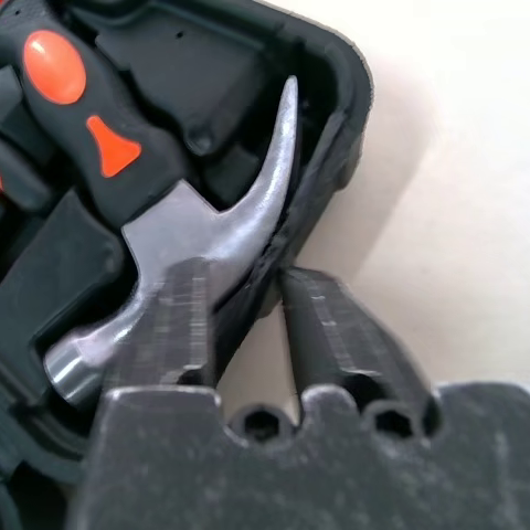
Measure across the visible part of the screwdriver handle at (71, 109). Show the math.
Actual size ≈ 2.9 cm
Edges: (45, 130), (117, 73)
Apparent size = √((117 − 45)² + (130 − 73)²) = 92 px
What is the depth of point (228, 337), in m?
0.091
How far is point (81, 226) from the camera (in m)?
0.122
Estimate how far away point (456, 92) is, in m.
0.128
